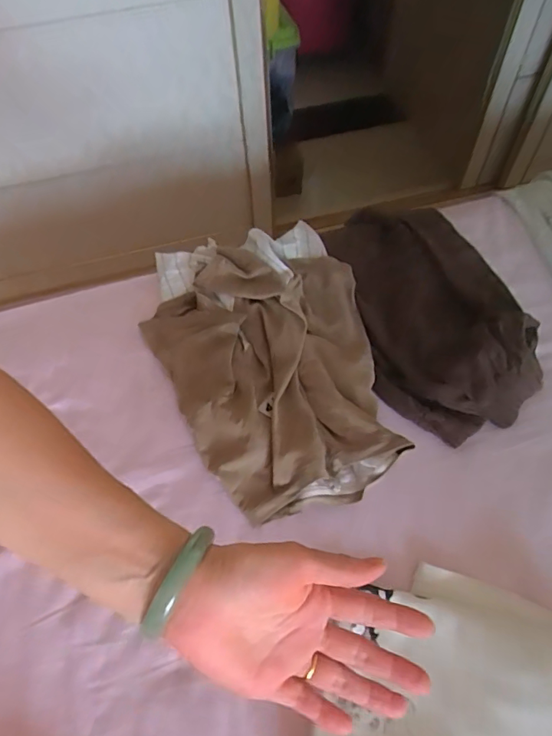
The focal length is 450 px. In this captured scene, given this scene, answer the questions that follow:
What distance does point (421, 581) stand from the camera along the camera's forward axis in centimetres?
40.6

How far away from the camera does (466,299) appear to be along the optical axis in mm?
575

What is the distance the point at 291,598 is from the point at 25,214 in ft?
3.165

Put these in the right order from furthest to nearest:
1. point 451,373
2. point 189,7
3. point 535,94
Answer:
point 535,94
point 189,7
point 451,373

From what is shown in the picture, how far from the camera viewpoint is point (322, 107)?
6.157 feet

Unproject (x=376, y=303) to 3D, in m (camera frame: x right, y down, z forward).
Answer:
(0.136, -0.087, 0.614)

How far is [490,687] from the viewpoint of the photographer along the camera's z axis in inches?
13.92

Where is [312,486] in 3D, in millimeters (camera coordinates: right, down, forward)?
(36, 116, 444)

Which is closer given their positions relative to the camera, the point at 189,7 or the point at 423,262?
the point at 423,262

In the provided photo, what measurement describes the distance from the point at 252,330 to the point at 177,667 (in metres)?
0.359

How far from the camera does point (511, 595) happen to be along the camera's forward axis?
0.397 meters

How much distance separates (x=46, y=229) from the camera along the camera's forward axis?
3.223 ft

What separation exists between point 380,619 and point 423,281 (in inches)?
16.20

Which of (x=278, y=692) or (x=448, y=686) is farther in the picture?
(x=448, y=686)

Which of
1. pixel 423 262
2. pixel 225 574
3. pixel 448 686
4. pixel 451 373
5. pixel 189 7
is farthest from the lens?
pixel 189 7

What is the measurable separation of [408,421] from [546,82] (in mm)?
1053

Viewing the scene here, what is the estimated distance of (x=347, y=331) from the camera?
0.545m

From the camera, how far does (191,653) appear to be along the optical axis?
9.83 inches

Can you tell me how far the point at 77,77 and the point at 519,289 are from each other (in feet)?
2.569

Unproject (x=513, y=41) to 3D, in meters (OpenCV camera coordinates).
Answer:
(0.521, -0.716, 0.996)

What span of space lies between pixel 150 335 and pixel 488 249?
0.485 m

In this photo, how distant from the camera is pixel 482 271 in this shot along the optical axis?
597mm

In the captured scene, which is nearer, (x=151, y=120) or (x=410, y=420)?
(x=410, y=420)
